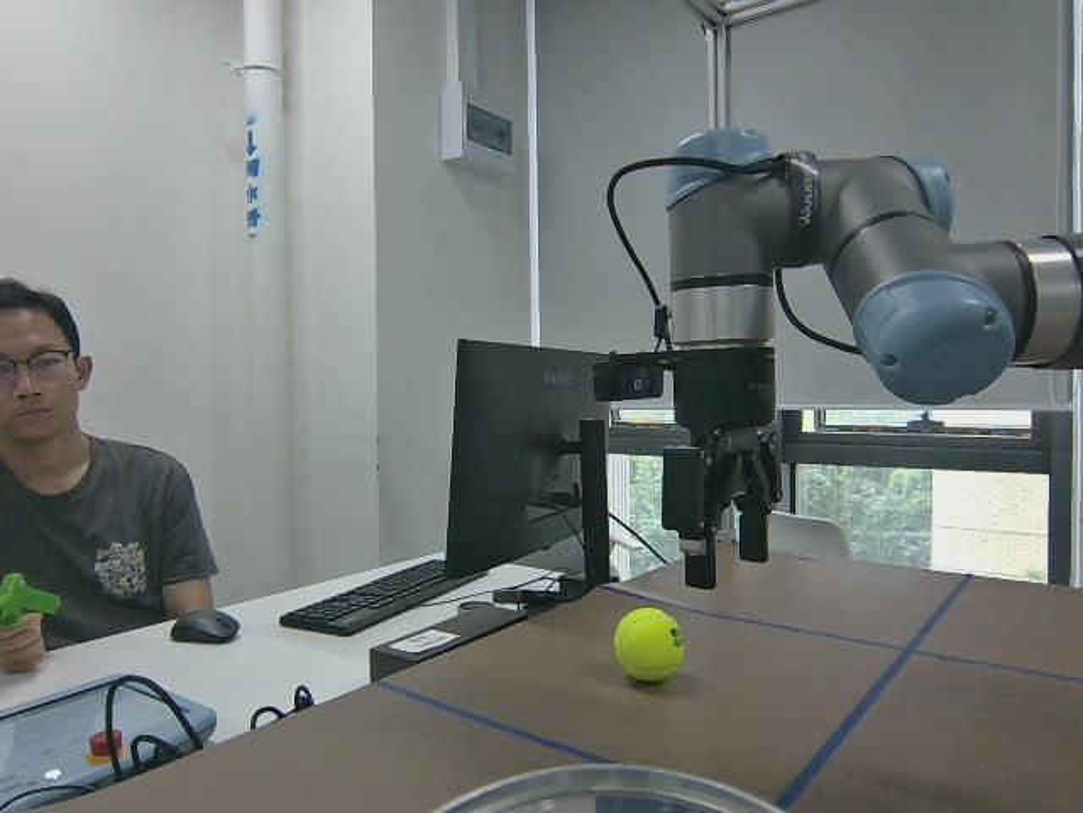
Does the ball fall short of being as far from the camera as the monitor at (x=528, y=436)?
Yes
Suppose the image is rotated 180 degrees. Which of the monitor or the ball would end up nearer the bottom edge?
The monitor
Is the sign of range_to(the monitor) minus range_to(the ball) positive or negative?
Positive
